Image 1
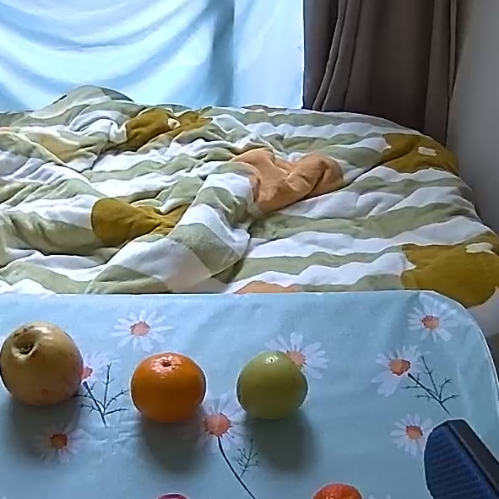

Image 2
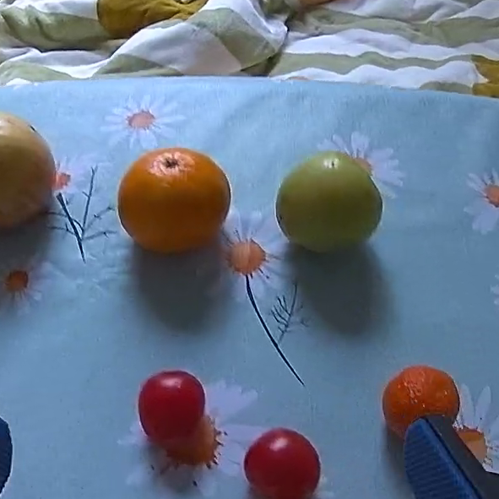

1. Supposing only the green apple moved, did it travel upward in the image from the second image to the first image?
no
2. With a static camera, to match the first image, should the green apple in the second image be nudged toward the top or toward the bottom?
toward the bottom
